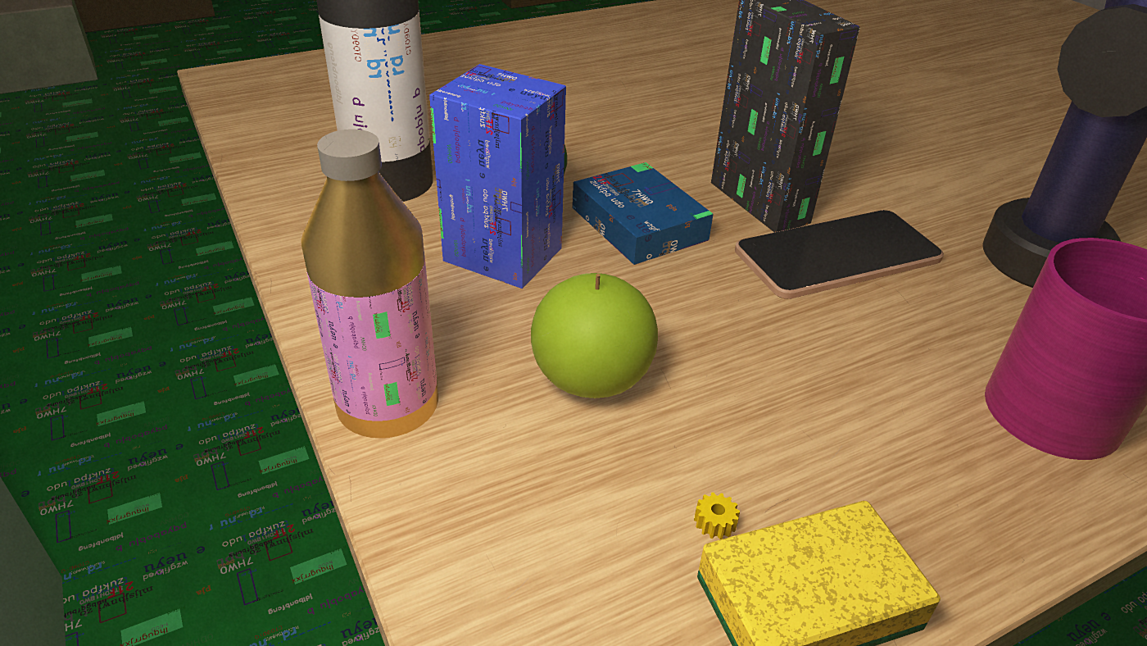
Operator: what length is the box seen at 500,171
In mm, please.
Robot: Approx. 151 millimeters
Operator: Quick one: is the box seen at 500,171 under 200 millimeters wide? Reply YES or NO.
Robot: YES
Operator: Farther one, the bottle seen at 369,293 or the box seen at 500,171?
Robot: The box
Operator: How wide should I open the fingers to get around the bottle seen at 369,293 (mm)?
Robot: Approx. 62 millimeters
